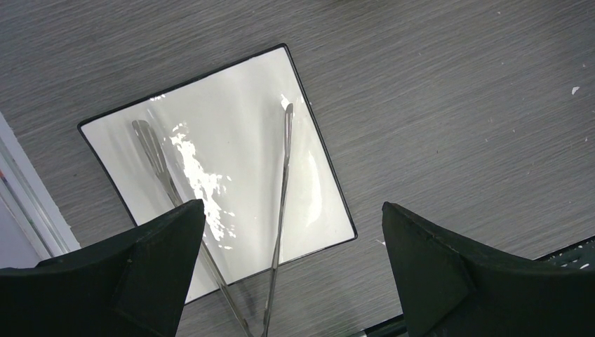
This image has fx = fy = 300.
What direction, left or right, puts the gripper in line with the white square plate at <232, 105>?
left
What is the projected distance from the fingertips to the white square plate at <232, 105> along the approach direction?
approx. 16.2 cm
